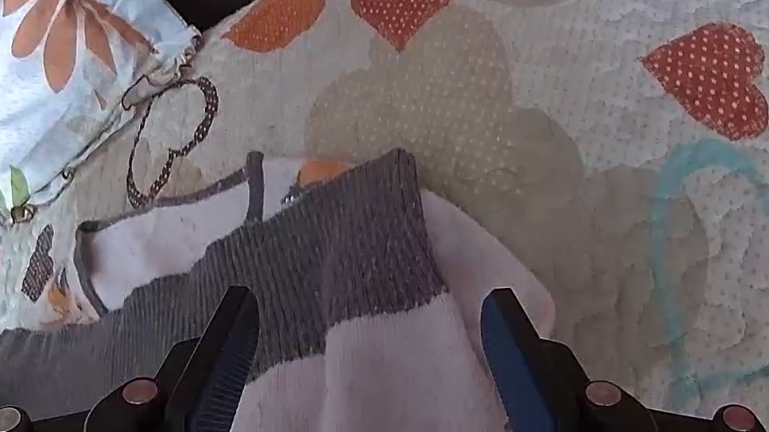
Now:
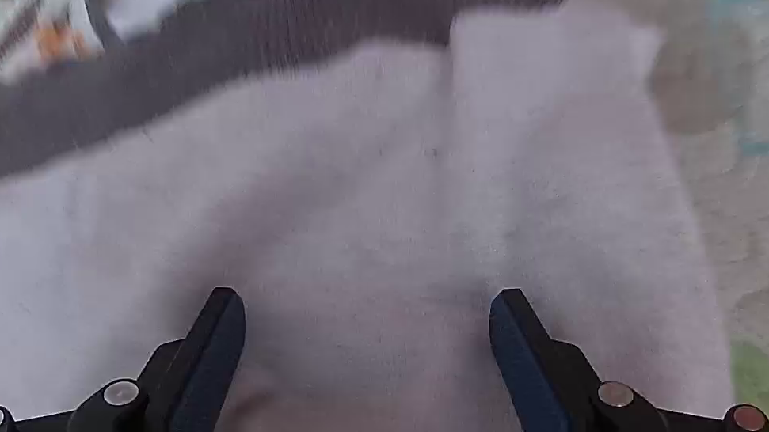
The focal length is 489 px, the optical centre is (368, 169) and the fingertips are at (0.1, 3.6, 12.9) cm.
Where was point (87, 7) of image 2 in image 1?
[77, 270]
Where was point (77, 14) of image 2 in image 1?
[71, 278]
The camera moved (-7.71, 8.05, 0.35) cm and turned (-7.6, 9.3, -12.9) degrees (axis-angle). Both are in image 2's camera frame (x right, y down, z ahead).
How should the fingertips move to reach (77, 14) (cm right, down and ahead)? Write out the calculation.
Same point in image 1: (71, 278)
Lens distortion: too large to triangulate
Depth ≈ 24.8 cm
Right of the camera ≈ -17.7 cm
Down from the camera ≈ -9.4 cm
From the fingertips = (right, down, depth) − fingertips = (-17.7, -9.4, 24.8) − (0.1, 3.6, 12.9) = (-17.8, -13.0, 11.9) cm
Is that point where the fingertips would close? no
